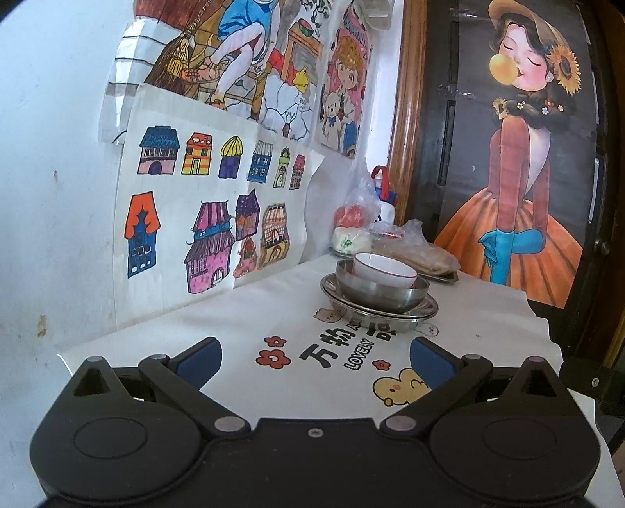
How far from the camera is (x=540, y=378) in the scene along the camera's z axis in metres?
0.078

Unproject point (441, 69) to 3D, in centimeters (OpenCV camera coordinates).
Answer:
(47.9, -75.4, 83.7)

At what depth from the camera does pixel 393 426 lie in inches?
2.25

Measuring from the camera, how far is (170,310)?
0.311 meters

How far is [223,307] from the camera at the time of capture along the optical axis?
34.8 centimetres

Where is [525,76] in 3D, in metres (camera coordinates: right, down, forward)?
(0.798, -0.731, 0.704)

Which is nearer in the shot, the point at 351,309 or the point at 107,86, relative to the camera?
the point at 107,86

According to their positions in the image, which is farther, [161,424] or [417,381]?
[417,381]

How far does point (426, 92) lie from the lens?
2.918ft

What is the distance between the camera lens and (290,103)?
416mm

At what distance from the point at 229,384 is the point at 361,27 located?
31.90 inches

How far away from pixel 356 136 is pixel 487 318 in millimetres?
550

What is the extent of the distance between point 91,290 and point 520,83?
1.315 m

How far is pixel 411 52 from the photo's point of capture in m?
0.680

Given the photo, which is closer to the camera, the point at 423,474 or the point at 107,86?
the point at 423,474

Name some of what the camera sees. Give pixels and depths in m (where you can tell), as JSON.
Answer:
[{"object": "painted poster", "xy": [520, 164], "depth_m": 0.810}, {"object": "white plastered wall", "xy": [59, 176]}]

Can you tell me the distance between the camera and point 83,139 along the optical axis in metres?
0.164

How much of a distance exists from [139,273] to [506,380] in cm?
30.6
